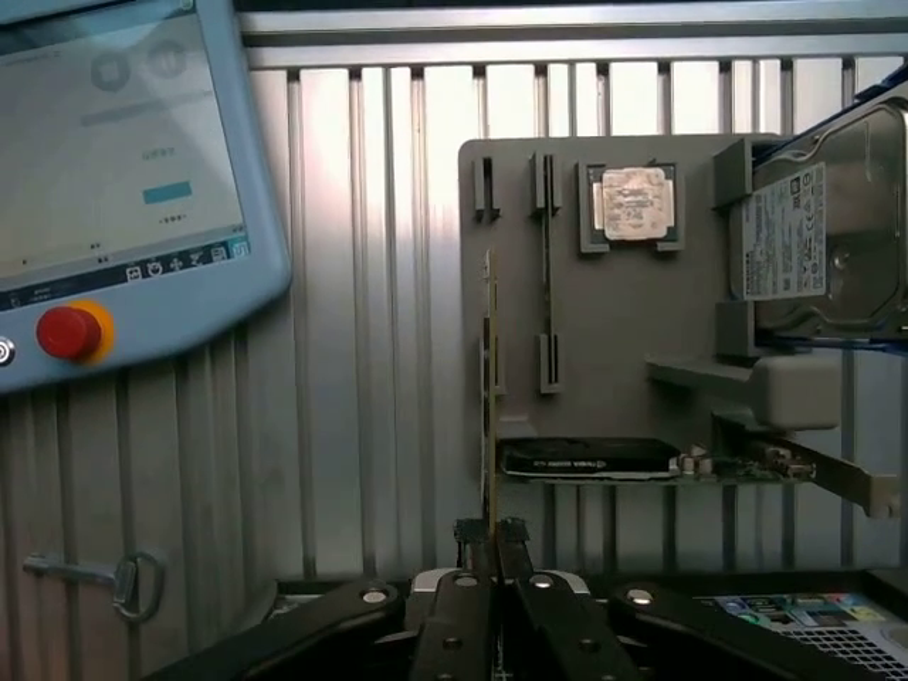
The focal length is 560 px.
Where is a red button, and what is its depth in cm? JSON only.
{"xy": [67, 329], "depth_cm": 30.3}
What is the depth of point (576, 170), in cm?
35.0
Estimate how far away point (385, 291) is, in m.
0.361
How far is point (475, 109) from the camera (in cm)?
36.0
